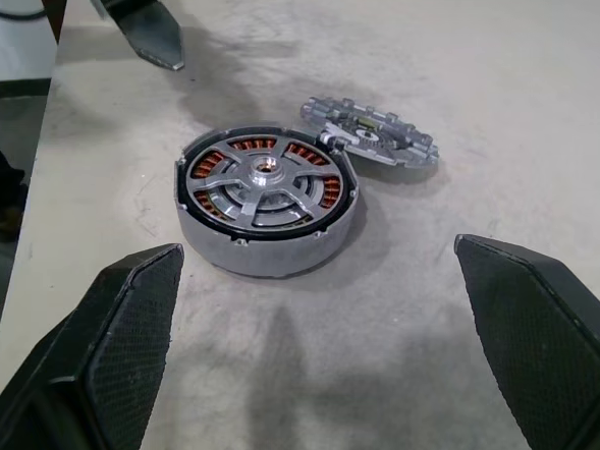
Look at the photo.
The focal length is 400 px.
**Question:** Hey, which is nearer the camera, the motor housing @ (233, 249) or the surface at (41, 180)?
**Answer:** motor housing @ (233, 249)

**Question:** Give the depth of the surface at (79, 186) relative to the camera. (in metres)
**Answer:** 0.236

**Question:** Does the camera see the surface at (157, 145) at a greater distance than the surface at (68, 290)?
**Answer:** Yes

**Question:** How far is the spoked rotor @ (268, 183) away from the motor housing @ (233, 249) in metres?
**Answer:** 0.044

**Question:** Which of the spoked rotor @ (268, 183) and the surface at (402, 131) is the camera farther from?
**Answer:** surface at (402, 131)

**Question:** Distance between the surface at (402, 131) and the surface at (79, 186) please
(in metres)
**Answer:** 0.212

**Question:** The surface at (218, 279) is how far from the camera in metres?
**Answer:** 0.195

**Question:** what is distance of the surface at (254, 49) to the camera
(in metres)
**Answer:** 0.381

